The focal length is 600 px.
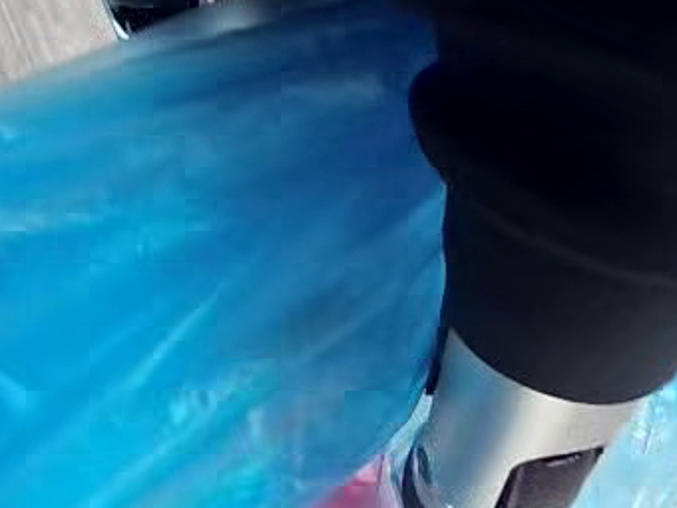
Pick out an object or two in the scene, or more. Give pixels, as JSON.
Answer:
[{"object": "blue bag", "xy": [72, 349]}]

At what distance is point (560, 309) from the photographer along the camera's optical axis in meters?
0.114

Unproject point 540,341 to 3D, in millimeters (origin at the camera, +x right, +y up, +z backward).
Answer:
(43, -19, -124)

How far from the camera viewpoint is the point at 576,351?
122 mm

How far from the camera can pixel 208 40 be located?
0.414 ft

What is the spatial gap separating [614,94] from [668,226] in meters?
0.025

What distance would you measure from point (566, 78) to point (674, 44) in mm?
15

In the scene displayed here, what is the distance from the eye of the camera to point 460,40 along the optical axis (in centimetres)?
9.1

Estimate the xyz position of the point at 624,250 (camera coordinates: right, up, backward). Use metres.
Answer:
(0.049, 0.001, -0.097)

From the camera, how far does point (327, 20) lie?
123 mm

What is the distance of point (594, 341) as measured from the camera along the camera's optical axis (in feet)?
0.386

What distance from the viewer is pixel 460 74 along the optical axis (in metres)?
0.095

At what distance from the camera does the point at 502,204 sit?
0.330 ft
